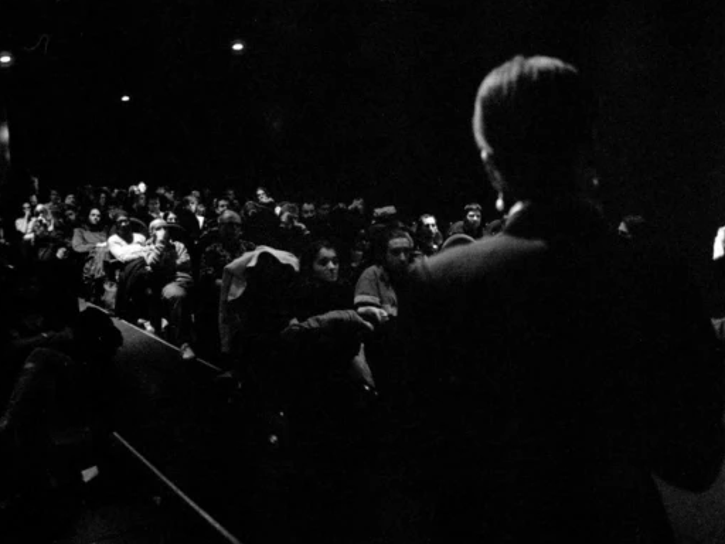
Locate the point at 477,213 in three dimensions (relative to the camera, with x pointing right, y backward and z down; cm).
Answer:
(103, -769, -53)

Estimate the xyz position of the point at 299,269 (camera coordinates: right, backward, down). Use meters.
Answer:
(-0.33, -4.44, -0.01)

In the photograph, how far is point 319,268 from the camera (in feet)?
16.0

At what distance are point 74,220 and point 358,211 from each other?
6682 millimetres

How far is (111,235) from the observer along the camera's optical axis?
36.4 feet

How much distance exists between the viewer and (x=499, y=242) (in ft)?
3.44

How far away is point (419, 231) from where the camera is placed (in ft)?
25.8

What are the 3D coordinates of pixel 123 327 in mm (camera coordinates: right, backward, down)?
(-2802, -10075, 655)

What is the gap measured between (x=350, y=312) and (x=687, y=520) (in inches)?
72.8

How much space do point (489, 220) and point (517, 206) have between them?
24.0 feet

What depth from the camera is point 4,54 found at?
1678cm

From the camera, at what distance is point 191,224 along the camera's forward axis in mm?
10106

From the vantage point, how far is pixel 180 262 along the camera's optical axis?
801 centimetres

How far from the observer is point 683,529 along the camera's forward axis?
12.7 feet

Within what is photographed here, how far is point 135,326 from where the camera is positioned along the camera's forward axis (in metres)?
10.1

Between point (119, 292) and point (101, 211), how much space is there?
19.8 ft
